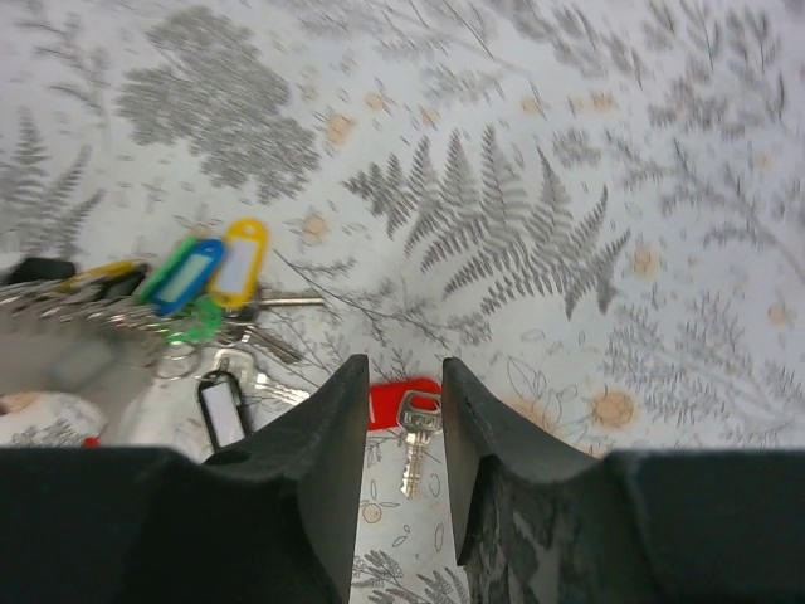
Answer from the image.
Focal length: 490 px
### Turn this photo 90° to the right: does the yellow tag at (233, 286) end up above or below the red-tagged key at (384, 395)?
above

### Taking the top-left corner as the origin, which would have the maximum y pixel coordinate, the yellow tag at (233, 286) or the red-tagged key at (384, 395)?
the red-tagged key

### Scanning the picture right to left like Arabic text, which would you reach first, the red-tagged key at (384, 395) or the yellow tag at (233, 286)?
the red-tagged key

